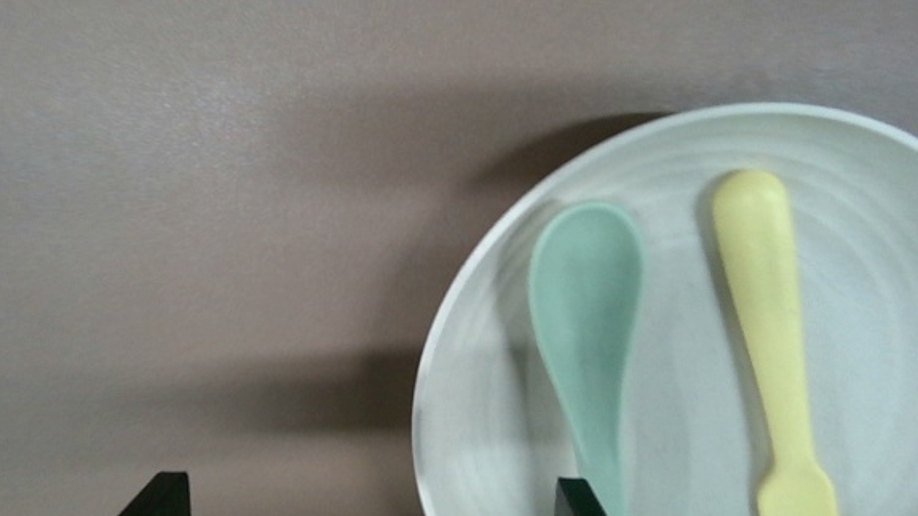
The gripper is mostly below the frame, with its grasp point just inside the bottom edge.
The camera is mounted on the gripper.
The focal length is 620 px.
[INFO] the fork at (795, 499) forward offset from fingertips along the gripper's pointing direction: 5.4 centimeters.
[INFO] pre-approach gripper alignment for the green spoon at (586, 256): Right by 6.6 centimeters and up by 6.6 centimeters.
[INFO] the plate at (494, 451) along-axis offset from the fingertips: 5.2 centimeters.
[INFO] the green spoon at (586, 256) camera depth: 19.6 centimeters.
